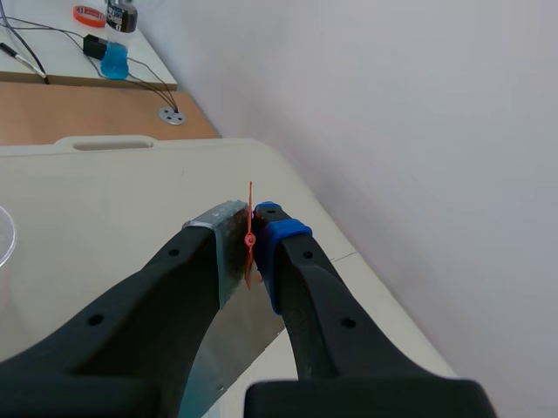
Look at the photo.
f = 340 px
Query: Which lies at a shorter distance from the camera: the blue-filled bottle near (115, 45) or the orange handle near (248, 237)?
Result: The orange handle, by the look of it.
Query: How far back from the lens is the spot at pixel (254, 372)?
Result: It's roughly 13.3 in from the lens.
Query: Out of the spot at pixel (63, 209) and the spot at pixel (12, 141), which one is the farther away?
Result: The spot at pixel (12, 141) lies farther out.
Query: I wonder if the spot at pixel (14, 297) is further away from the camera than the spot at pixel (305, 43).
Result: No
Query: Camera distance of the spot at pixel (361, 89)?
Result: The camera is 23.9 in from the spot at pixel (361, 89).
